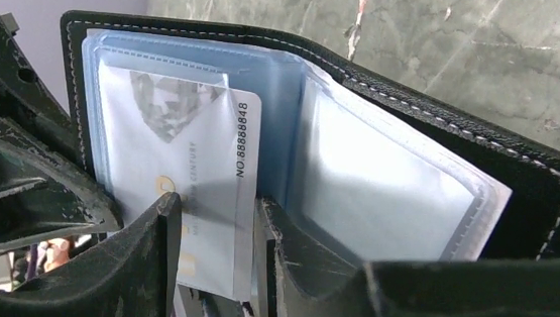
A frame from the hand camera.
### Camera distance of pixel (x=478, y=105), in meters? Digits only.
0.114

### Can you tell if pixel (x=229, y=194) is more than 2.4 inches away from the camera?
Yes

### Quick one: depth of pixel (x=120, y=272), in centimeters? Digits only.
7.8

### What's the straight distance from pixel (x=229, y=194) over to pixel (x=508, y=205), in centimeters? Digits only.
7.9

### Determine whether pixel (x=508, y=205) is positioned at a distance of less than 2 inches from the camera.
No

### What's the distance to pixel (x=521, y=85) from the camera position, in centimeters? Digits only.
10.4

